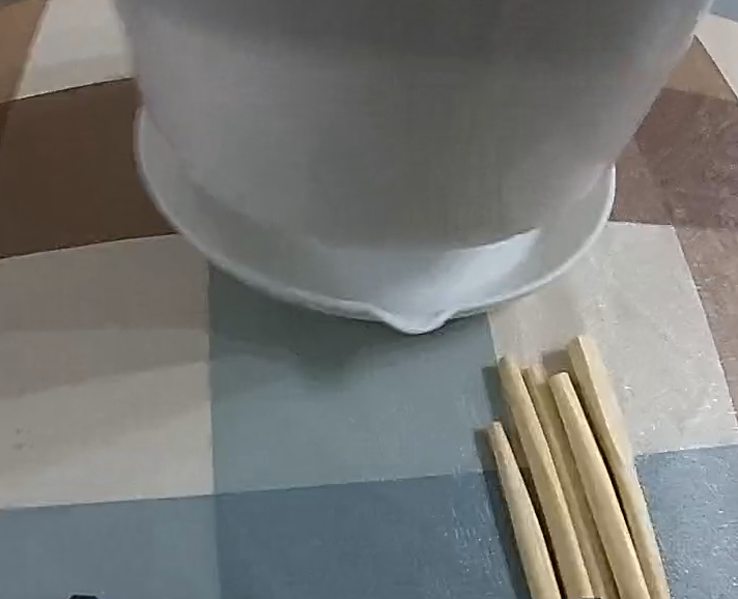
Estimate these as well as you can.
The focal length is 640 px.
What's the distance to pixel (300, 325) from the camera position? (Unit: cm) It's about 13.8 cm away.
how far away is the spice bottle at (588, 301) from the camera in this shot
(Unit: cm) No spice bottle in view, so I can't say.
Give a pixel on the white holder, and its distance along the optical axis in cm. (398, 47), 7.2 cm
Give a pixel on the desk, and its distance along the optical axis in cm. (87, 381), 12.7 cm
